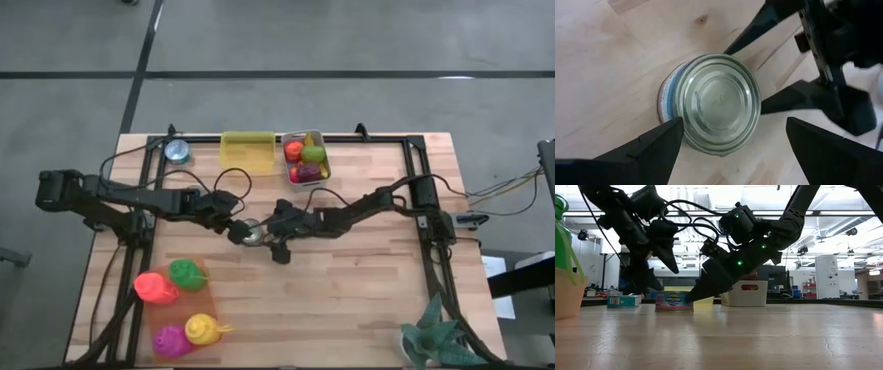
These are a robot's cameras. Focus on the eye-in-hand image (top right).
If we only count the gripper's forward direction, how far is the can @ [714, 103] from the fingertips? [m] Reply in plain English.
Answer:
Counting only the direction the gripper points, the can @ [714, 103] is ahead of the jaw tips by 0.018 m.
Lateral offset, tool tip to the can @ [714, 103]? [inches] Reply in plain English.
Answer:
The lateral shift required before the jaws line up with the can @ [714, 103] is 0.6 in to the left.
